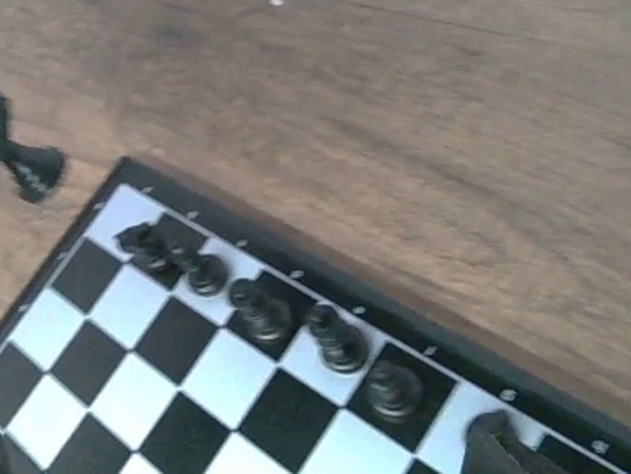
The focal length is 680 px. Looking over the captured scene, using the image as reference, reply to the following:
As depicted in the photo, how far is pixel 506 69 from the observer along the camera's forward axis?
1.082 feet

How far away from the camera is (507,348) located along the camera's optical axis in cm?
27.6

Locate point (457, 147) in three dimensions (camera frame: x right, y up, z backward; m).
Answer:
(0.063, 0.040, -0.319)

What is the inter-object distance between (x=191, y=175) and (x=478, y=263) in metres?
0.150

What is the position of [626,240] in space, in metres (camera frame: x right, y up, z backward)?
(0.120, -0.001, -0.282)

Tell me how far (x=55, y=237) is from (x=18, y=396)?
93 mm

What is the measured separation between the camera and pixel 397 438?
255 mm

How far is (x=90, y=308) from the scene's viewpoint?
1.033ft

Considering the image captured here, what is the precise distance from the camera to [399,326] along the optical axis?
27.3cm

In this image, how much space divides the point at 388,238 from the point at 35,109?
24.3cm

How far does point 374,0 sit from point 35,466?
286 mm

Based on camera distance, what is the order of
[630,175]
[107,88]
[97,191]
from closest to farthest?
1. [630,175]
2. [97,191]
3. [107,88]

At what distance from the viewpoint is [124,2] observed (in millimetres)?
426

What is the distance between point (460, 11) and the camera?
350 mm

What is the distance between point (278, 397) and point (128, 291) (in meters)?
0.092

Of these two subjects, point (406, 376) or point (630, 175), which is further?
point (630, 175)

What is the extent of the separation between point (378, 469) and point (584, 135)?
16.5cm

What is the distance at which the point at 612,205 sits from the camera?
0.289 m

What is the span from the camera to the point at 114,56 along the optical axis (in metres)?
0.407

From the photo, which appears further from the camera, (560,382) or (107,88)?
(107,88)

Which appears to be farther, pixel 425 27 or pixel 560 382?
pixel 425 27

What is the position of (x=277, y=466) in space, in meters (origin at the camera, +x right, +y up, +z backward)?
(-0.015, -0.087, -0.262)

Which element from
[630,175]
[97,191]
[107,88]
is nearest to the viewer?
[630,175]
